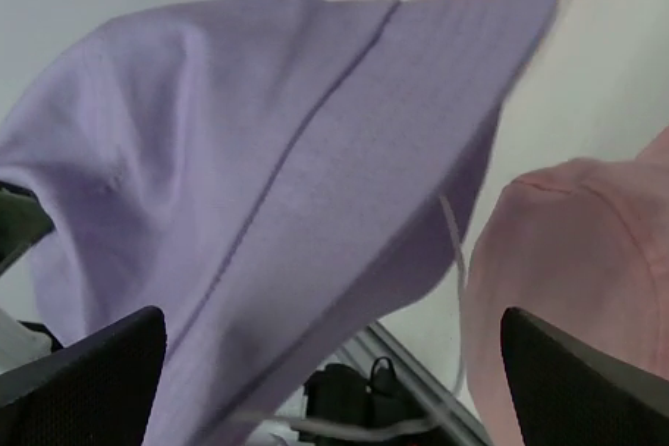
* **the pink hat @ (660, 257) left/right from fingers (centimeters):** 11 right
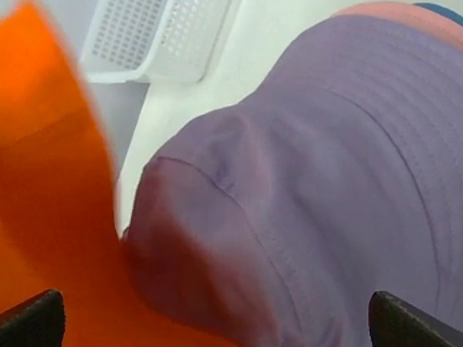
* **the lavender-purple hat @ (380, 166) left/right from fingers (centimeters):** 7 right
